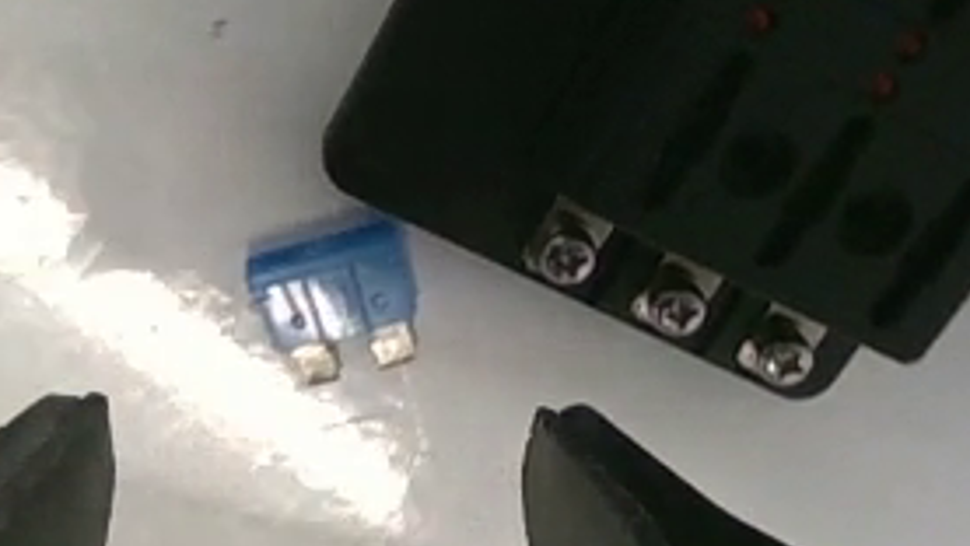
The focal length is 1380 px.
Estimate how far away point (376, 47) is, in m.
0.156
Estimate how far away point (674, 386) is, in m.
0.177
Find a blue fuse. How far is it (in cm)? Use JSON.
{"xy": [327, 288], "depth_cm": 16.9}
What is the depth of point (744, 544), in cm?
10.1
